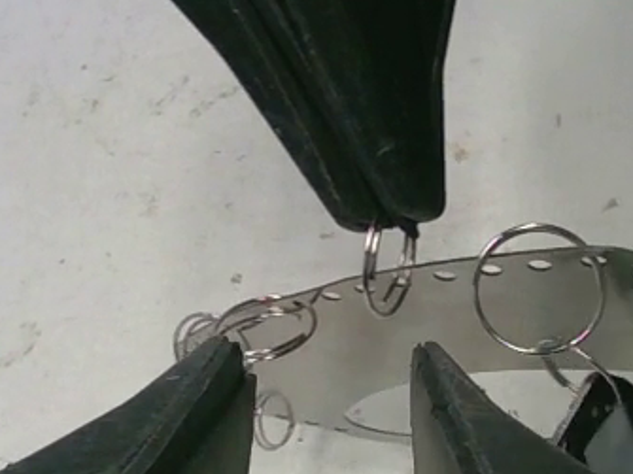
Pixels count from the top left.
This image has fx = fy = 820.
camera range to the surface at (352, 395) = 6.6 in
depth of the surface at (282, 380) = 6.6 in
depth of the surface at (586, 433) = 6.0 in
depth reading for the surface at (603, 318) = 5.6 in
